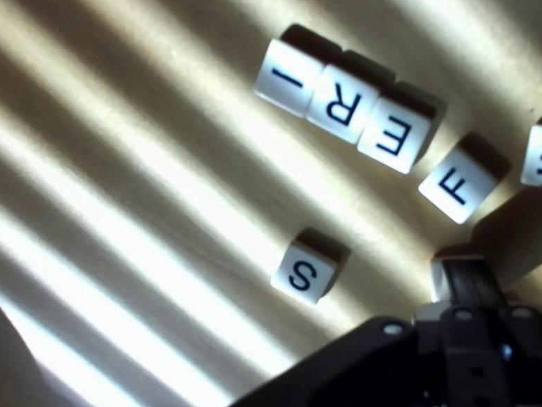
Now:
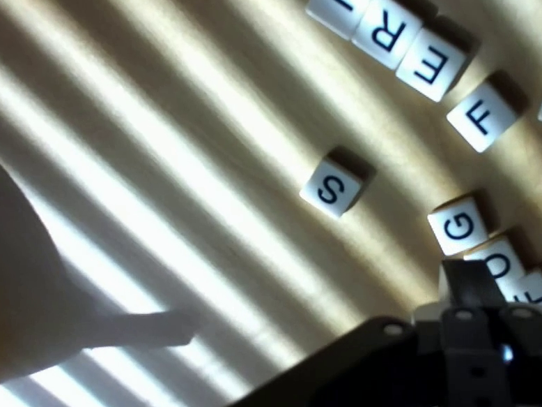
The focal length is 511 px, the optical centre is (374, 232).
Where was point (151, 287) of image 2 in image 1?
[130, 388]
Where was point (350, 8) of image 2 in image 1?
[300, 85]
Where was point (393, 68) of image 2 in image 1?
[354, 143]
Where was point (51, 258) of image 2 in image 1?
[27, 364]
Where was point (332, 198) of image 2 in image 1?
[305, 285]
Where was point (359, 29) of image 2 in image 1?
[312, 105]
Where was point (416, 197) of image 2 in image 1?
[396, 275]
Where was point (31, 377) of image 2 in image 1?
out of view
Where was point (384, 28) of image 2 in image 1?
[338, 101]
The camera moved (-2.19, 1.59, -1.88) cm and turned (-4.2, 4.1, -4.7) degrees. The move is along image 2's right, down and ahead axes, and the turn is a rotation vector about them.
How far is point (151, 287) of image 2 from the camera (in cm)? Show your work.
In image 1: (130, 388)
Lens distortion: small
Corrected for the turn = (130, 388) rotated by (4.2, -4.1, 4.7) degrees = (78, 331)
Disparity in x = 78 − 151 = -73 px
Pixels from centre = 78 − 374 = -296 px
Depth = (focal length × move right − pixels from centre × move ahead) / disparity = (511 × (-2.19) − (-296) × (-1.88)) / (-73) = (-1119.09 − 556.48) / (-73) = -1675.57 / (-73) = 23.0 cm
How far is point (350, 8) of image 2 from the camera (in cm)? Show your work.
In image 1: (300, 85)
Lens distortion: small
Corrected for the turn = (300, 85) rotated by (4.2, -4.1, 4.7) degrees = (274, 34)
Disparity in x = 274 − 350 = -76 px
Pixels from centre = 274 − 374 = -100 px
Depth = (focal length × move right − pixels from centre × move ahead) / disparity = (511 × (-2.19) − (-100) × (-1.88)) / (-76) = (-1119.09 − 188) / (-76) = -1307.09 / (-76) = 17.2 cm
